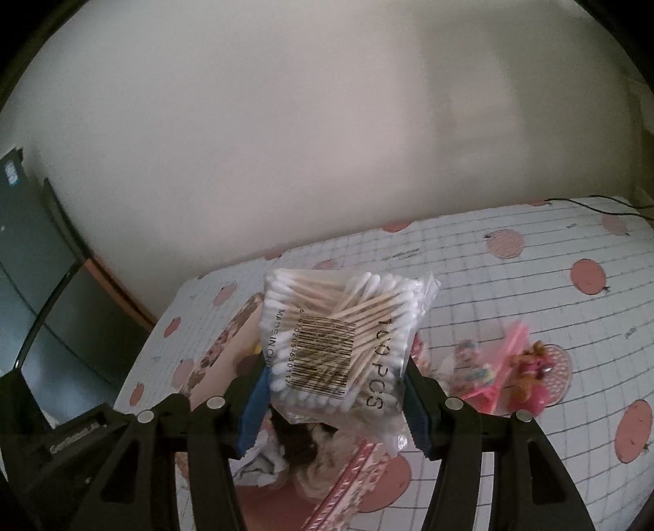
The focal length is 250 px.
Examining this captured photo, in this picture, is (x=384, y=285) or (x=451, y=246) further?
(x=451, y=246)

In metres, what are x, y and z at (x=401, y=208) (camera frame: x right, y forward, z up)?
(0.146, 0.486, 0.165)

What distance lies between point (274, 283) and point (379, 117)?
404 millimetres

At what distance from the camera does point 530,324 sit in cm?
21.7

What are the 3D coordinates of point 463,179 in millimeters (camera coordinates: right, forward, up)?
(257, 403, 208)

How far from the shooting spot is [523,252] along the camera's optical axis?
0.932 feet

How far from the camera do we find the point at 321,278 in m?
0.112

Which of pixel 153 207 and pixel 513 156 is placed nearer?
pixel 513 156

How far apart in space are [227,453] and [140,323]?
1599 mm

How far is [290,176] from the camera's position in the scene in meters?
0.490

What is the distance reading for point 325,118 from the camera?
0.385m

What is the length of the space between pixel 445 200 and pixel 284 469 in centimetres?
51.0

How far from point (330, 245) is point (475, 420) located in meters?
0.462

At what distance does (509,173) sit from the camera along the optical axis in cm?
35.8

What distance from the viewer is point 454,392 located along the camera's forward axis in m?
0.199

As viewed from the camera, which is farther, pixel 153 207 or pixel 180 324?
pixel 153 207

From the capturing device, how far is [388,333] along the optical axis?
0.332ft

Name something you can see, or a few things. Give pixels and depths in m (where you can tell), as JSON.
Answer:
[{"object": "pink doll", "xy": [531, 380], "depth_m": 0.155}, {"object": "pastel hair tie", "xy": [481, 375]}, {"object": "pink comb", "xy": [505, 364], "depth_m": 0.188}]
